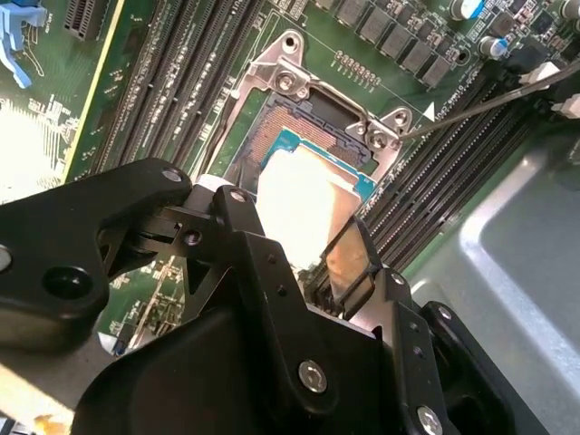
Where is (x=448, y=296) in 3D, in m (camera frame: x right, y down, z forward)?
(0.078, 0.039, 0.175)

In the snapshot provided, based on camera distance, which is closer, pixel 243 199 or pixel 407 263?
pixel 243 199

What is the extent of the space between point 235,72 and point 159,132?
1.59 inches

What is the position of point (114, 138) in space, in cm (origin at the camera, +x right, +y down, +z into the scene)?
(-7.3, -3.3, 14.9)

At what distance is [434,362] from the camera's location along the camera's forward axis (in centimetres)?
8.7

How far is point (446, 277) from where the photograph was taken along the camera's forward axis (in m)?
0.181

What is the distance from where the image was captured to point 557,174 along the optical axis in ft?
0.510

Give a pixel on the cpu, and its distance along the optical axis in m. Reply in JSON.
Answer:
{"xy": [303, 202], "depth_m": 0.142}

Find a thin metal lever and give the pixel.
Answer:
[489,101]

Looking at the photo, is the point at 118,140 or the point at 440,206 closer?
the point at 118,140

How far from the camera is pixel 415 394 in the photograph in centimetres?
7.3

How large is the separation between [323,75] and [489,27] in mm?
66

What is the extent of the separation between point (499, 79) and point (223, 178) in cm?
12.1

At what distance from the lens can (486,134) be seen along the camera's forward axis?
16.0 centimetres

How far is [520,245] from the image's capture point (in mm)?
156

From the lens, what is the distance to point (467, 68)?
145mm

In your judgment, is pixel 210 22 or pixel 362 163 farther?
pixel 362 163

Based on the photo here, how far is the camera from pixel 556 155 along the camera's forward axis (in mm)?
158

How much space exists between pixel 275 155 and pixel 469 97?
89mm
